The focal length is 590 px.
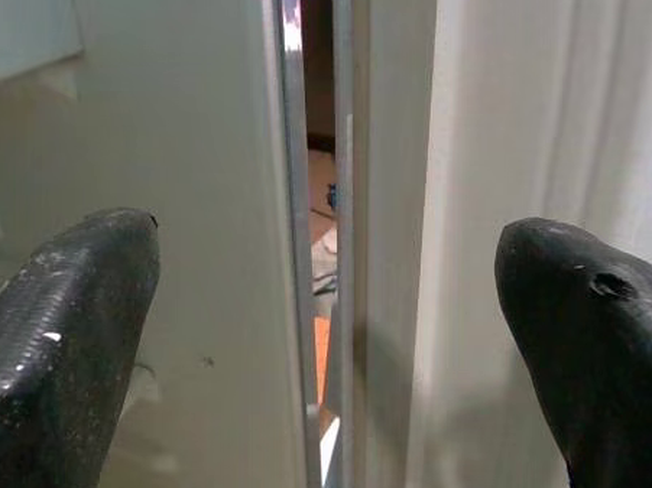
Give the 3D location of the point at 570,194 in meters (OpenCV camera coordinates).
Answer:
(0.074, -0.015, 0.178)

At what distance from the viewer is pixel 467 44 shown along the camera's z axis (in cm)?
16.9

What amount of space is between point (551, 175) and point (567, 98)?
2.4 centimetres

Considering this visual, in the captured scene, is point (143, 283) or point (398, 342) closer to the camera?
point (143, 283)

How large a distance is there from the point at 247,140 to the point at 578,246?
0.495 feet

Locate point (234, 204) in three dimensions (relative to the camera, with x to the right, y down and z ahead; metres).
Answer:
(-0.036, -0.016, 0.230)

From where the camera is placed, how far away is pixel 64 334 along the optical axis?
0.06 metres

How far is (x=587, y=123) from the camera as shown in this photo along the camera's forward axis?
0.17 m

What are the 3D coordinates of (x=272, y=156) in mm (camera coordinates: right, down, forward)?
(-20, -33, 214)

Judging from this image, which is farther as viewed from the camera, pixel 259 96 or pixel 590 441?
pixel 259 96

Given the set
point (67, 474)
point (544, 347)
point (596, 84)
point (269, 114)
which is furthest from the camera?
point (269, 114)

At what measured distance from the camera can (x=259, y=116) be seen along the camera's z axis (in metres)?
0.21

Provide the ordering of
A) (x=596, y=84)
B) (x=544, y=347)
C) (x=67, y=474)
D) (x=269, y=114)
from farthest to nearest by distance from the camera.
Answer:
(x=269, y=114), (x=596, y=84), (x=544, y=347), (x=67, y=474)

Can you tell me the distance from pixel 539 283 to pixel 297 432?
22.6 cm

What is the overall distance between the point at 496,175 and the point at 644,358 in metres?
0.13

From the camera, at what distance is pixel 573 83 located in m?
0.16

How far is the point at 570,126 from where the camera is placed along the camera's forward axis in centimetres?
16.6

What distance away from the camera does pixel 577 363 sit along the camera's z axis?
79mm

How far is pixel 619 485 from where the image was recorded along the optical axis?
0.07 meters

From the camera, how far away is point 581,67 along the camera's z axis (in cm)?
15.8

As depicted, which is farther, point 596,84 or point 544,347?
point 596,84

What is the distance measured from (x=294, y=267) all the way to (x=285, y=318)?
1.04 inches
